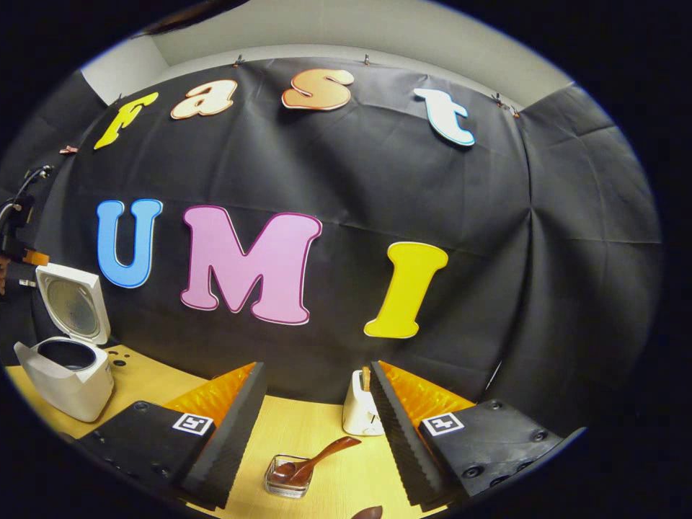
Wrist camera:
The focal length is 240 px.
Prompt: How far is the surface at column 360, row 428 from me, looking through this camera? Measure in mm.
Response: 413 millimeters.

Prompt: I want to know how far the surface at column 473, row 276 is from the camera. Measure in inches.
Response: It's 23.0 inches away.

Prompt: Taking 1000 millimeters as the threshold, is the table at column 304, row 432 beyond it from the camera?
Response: No.

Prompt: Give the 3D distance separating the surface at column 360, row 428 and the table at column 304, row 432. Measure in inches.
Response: They're about 6.1 inches apart.

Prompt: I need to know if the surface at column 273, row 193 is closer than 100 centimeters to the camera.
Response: Yes.

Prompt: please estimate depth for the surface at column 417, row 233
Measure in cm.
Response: Somewhere near 55.9 centimeters.

